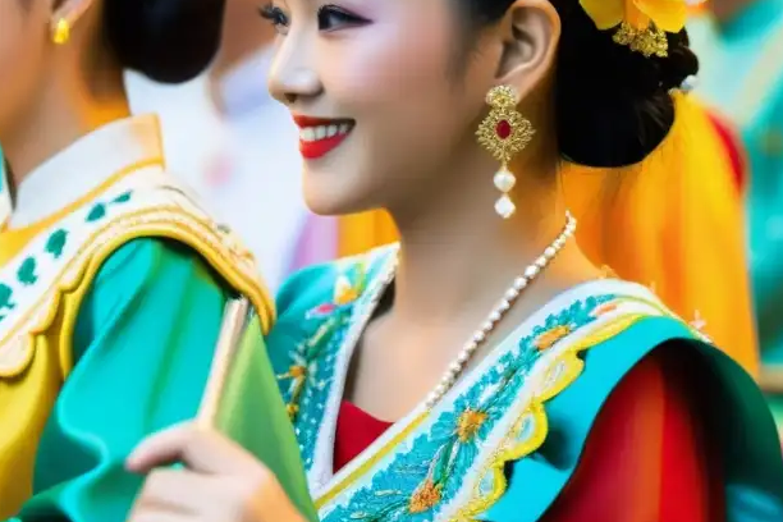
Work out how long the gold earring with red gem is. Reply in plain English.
In real life, the gold earring with red gem is about 0.08m long.
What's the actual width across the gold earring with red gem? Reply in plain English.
A gripper closing on the gold earring with red gem needs an opening of about 0.03m.
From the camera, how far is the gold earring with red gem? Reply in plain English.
Measured from the camera, the gold earring with red gem is 1.56m away.
